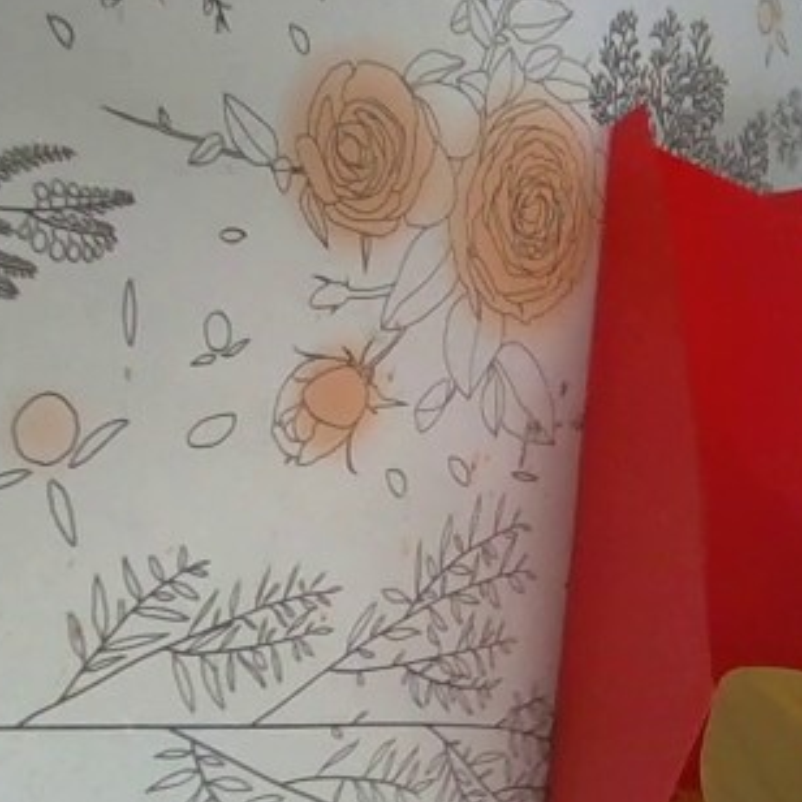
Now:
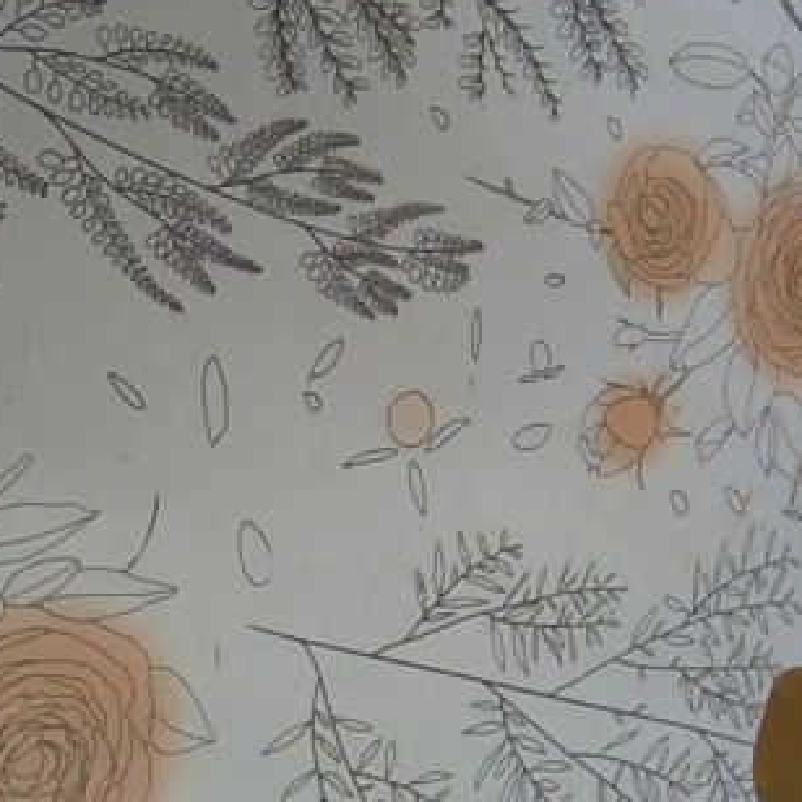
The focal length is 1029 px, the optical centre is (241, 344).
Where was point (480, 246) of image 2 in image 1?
[128, 198]
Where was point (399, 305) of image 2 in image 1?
[19, 284]
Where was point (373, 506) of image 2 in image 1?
[2, 545]
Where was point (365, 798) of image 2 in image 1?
out of view
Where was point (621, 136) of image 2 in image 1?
[308, 50]
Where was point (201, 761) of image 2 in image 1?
out of view
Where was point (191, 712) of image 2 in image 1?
out of view
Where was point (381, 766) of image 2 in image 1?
out of view
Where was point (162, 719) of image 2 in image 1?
out of view
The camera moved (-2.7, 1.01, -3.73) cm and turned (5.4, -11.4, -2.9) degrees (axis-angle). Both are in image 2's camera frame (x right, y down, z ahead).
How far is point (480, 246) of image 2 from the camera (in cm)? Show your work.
Same point in image 1: (128, 198)
Lens distortion: small
Without the rotation = (128, 198) rotated by (-5.4, 11.4, 2.9) degrees = (339, 296)
Shift in x = 339 − 480 = -141 px
Pixels from centre = 339 − 241 = 98 px
Depth = (focal length × move right − pixels from centre × move ahead) ÷ shift = (1029 × (-2.7) − 98 × (-3.73)) ÷ (-141) = (-2778.3 − (-365.54)) ÷ (-141) = -2412.76 ÷ (-141) = 17.1 cm
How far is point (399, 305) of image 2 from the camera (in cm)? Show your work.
Same point in image 1: (19, 284)
Lens distortion: small
Without the rotation = (19, 284) rotated by (-5.4, 11.4, 2.9) degrees = (228, 376)
Shift in x = 228 − 399 = -171 px
Pixels from centre = 228 − 241 = -13 px
Depth = (focal length × move right − pixels from centre × move ahead) ÷ shift = (1029 × (-2.7) − (-13) × (-3.73)) ÷ (-171) = (-2778.3 − 48.49) ÷ (-171) = -2826.79 ÷ (-171) = 16.5 cm
